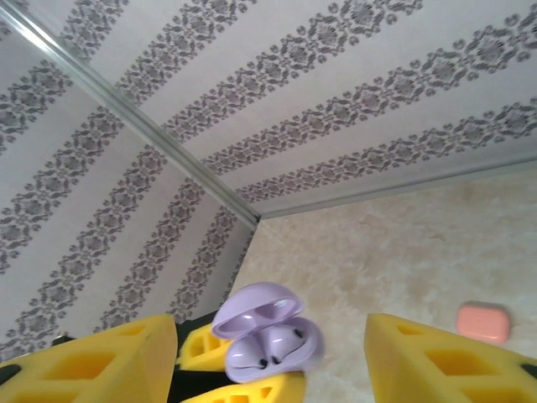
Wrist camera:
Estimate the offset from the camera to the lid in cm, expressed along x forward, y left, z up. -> (15.3, 0.4, -4.7)
